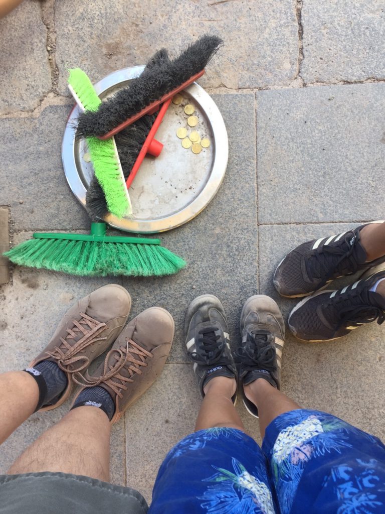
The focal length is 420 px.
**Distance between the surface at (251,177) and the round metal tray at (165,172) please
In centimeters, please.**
Just about 18.2 centimeters.

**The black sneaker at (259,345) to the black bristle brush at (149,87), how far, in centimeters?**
approx 53.7 centimeters

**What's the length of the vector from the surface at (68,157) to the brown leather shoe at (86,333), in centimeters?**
Around 36.7 centimeters.

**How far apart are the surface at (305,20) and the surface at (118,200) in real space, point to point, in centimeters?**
Just about 55.8 centimeters.

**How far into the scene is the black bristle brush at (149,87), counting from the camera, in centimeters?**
That's 76.5 centimeters.

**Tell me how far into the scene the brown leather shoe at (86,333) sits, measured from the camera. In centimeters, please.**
Approximately 86.4 centimeters.

